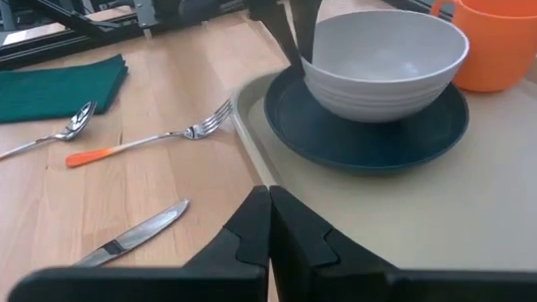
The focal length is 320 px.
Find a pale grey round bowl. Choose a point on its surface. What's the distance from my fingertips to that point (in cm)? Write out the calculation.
Where the fingertips would meet: at (270, 205), depth ≈ 10.9 cm
Pale grey round bowl: at (387, 59), depth ≈ 35.3 cm
Forward = object depth − fingertip depth = 35.3 − 10.9 = 24.4 cm
Right of the fingertips ≈ 15.3 cm
Down from the fingertips ≈ -11.9 cm
Distance = √(forward² + right² + down²) = √(24.4² + 15.3² + (-11.9)²) = 31.2 cm
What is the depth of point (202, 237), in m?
0.282
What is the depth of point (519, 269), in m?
0.229
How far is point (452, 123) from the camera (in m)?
0.310
